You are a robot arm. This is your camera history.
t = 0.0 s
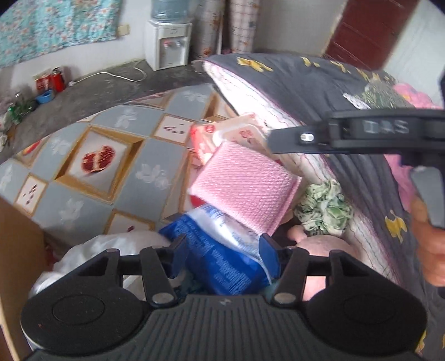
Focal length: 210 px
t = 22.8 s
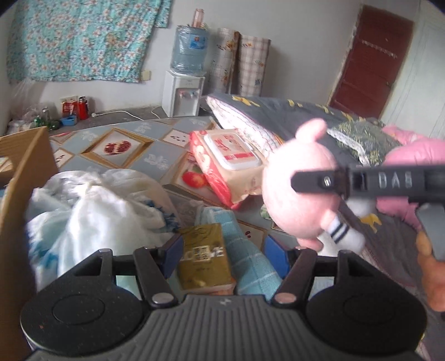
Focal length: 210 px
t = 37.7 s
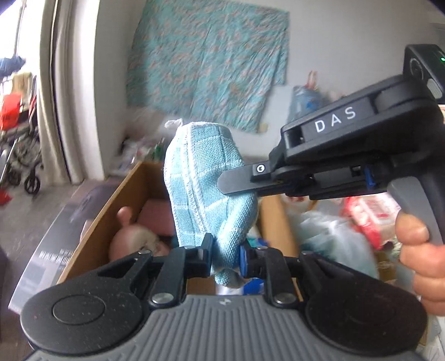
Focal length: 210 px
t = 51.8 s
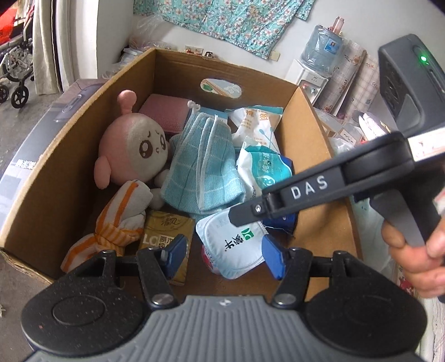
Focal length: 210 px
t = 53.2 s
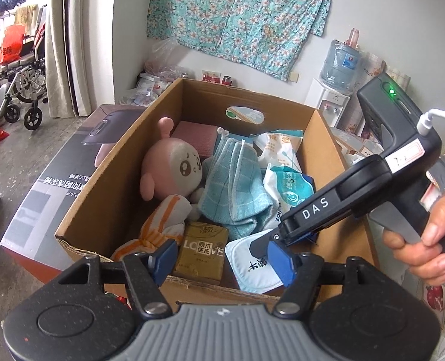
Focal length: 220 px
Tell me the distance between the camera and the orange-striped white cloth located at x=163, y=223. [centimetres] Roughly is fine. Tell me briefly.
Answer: 25 cm, roughly.
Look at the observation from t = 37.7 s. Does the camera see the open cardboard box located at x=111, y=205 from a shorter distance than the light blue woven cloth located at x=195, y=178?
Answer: No.
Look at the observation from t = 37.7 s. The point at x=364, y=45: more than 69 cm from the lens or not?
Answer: Yes.
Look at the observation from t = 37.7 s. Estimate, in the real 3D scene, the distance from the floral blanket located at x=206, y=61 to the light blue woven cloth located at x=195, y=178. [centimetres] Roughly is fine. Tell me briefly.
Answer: Estimated: 172 cm.
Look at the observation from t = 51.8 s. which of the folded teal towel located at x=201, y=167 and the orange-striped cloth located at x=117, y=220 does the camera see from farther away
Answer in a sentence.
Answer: The folded teal towel is the farther one.
